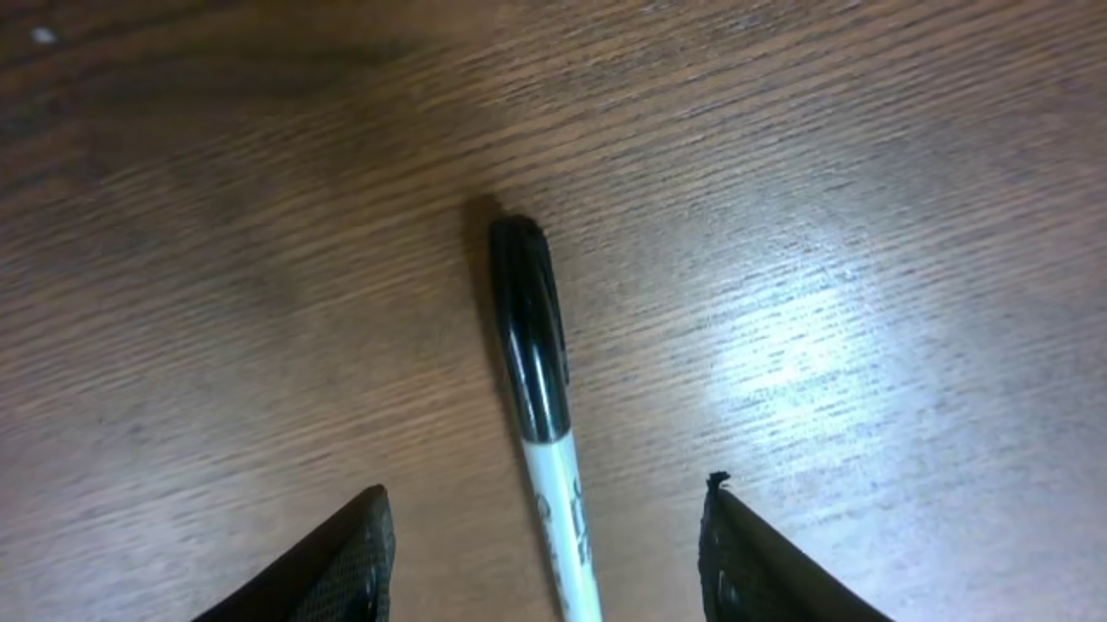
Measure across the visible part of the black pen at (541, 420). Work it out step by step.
True size ≈ 1.2 cm
Edges: (519, 424), (568, 416)
Size in the image = √((568 − 519)² + (424 − 416)²) = 50 px
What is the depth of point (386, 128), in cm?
10.9
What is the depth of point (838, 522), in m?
0.163
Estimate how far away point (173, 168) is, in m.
0.110
